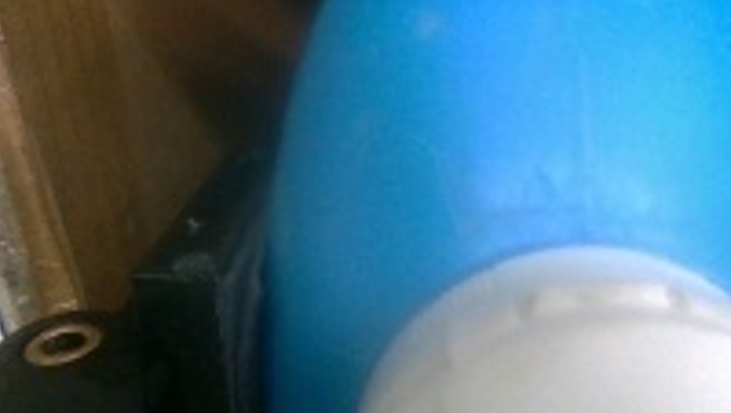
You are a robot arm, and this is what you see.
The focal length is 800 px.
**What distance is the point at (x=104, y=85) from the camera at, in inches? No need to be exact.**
It's roughly 4 inches from the lens.

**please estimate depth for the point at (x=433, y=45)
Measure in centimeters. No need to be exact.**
Approximately 7 centimeters.

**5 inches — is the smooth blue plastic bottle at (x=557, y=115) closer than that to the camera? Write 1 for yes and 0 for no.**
1

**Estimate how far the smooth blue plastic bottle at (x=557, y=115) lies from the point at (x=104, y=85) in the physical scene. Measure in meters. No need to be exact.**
Around 0.06 meters, point to point.

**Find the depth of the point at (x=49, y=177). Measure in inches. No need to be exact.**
It's about 3 inches away.

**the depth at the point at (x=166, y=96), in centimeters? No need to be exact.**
The depth is 10 centimeters.

